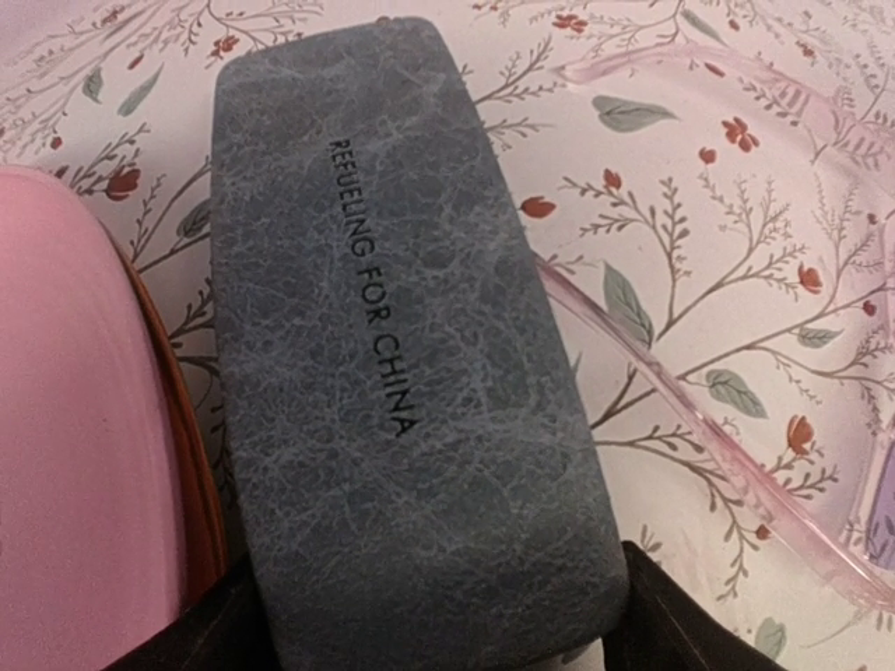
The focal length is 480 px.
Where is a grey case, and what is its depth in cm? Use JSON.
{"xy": [427, 513], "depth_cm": 7.5}
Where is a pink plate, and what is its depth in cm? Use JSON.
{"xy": [91, 527], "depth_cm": 8.8}
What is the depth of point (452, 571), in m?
0.072
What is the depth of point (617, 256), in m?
0.129
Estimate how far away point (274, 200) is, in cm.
9.4
